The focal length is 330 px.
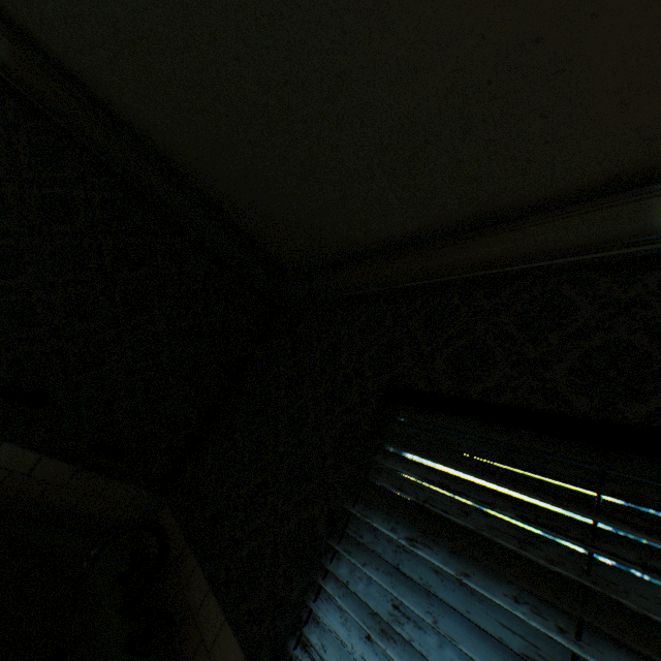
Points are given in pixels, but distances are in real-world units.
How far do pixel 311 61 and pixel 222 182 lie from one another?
1.16m

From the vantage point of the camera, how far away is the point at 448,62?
3.67 ft

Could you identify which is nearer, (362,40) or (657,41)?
(657,41)

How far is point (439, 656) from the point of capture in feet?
3.00

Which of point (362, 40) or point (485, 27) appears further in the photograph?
point (362, 40)

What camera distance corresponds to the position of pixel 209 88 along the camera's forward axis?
1.66m

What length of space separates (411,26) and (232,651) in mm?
2385

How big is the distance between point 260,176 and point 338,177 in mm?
560

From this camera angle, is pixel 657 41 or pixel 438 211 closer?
pixel 657 41

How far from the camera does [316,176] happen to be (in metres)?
1.83

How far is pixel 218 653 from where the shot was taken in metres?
1.36

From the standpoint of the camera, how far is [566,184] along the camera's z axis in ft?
4.19

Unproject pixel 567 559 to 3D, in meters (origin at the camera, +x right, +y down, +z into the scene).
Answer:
(0.62, 0.60, 0.86)

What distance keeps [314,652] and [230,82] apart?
93.8 inches

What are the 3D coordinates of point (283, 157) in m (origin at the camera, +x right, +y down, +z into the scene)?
(-0.26, -0.95, 1.82)

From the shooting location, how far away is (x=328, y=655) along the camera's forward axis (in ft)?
3.62

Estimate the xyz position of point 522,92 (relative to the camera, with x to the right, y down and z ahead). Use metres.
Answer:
(0.64, -0.79, 1.10)

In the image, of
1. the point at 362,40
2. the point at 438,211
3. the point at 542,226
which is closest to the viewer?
the point at 362,40

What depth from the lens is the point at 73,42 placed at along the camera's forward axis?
5.93 feet

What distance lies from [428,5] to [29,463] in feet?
9.84

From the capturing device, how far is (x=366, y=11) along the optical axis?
1.10 m

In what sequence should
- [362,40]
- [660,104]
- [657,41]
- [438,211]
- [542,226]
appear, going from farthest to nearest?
[438,211], [542,226], [362,40], [660,104], [657,41]

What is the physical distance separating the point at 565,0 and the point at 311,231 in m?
1.61
